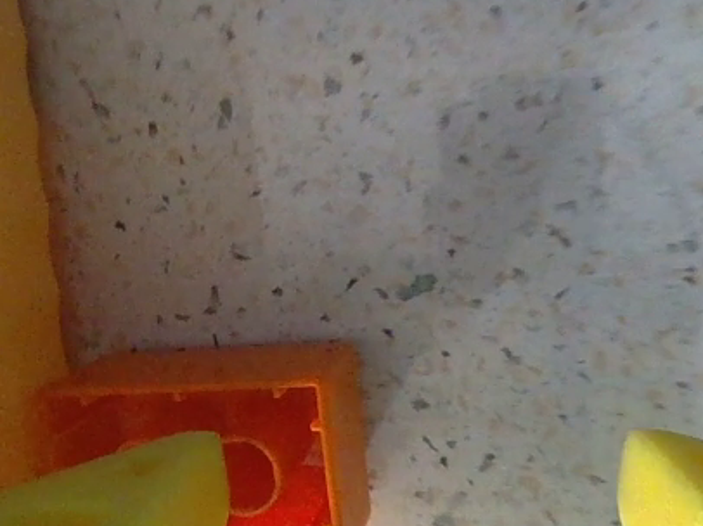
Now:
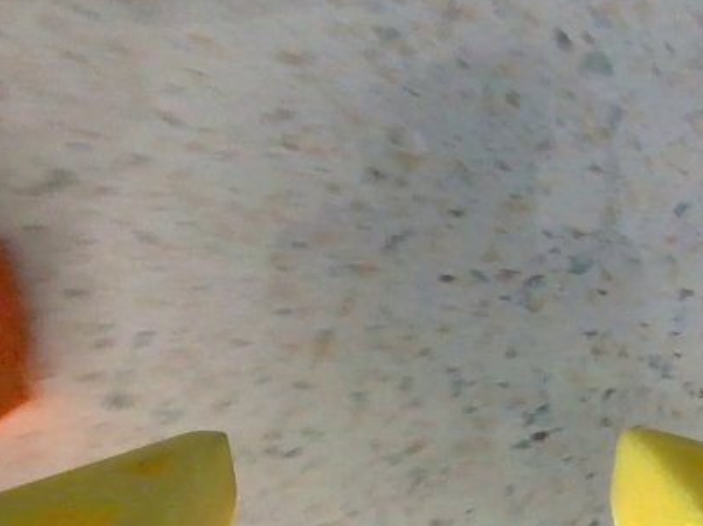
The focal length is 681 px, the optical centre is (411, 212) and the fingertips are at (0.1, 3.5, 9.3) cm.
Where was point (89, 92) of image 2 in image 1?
[473, 199]
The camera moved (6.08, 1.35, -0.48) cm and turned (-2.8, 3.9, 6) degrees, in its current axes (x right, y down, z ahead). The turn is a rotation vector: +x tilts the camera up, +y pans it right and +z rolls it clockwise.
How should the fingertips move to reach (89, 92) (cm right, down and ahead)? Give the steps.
Same point in image 1: (473, 199)
Lens distortion: small
Without the rotation = (473, 199) rotated by (2.8, -3.9, -6) degrees = (423, 162)
Parallax in x = 423 - 89 = 334 px
Pixels from centre = 423 - 411 = 12 px
Depth = (focal length · move right - pixels from centre · move ahead) / parallax = (681 · 6.08 - 12 · (-0.48)) / 334 = (4140.48 - (-5.76)) / 334 = 4146.24 / 334 = 12.4 cm
Right of the camera = (x - centre x) · depth / focal length = (89 - 411) · 12.4 / 681 = -5.9 cm
Down from the camera = (y - centre y) · depth / focal length = (92 - 212) · 12.4 / 681 = -2.2 cm
Offset = (right, down, depth) - fingertips = (-5.9, -2.2, 12.4) - (0.1, 3.5, 9.3) = (-6.0, -5.7, 3.1) cm
Between the fingers? no
